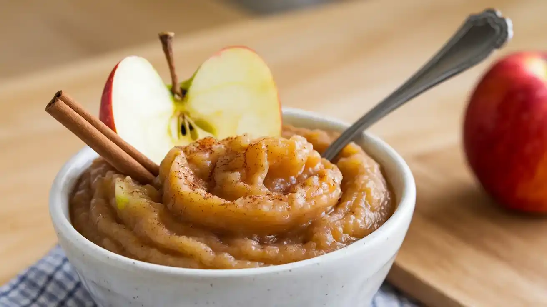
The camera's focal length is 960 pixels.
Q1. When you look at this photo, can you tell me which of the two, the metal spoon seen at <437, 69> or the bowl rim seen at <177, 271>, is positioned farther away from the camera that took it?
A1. I think the metal spoon.

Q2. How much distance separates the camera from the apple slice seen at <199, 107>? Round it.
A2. It's about 0.40 m away.

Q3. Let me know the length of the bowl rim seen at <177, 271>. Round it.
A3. close to 0.13 m

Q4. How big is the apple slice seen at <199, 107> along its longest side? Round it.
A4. It comes to about 0.07 m.

